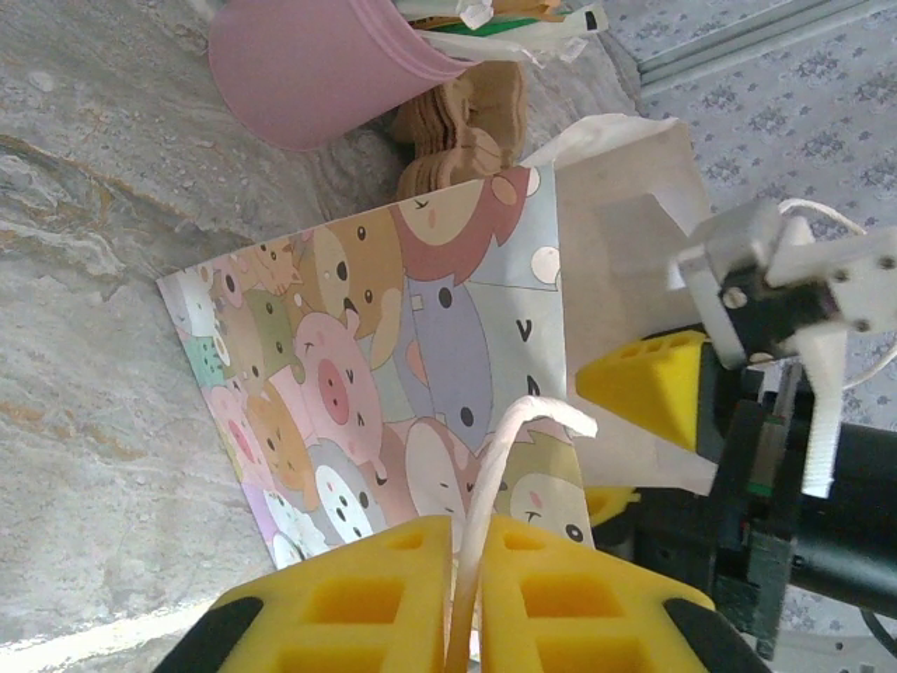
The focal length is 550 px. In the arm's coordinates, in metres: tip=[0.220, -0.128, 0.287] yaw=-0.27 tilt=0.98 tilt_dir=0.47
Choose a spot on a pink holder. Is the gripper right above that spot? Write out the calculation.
Pink holder: pixel (309, 69)
Spot straight below the gripper: (65, 457)
Error right in the image ≈ 0.078 m
Error up in the image ≈ 0.214 m
Image right, in the arm's axes = (cos(yaw), sin(yaw)) = (cos(-0.27), sin(-0.27)) = (0.964, -0.267)
Image up, in the arm's axes = (-sin(yaw), cos(yaw)) = (0.267, 0.964)
Move = error right × image right + error up × image up = 0.078 × (0.964, -0.267) + 0.214 × (0.267, 0.964) = (0.132, 0.185) m
Goal = tip + move = (0.220, -0.128) + (0.132, 0.185) = (0.352, 0.057) m
Length of the move = √(0.132² + 0.185²) = 0.227 m
Lined up (within 0.02 m)? 0.227 ≥ 0.02, so no
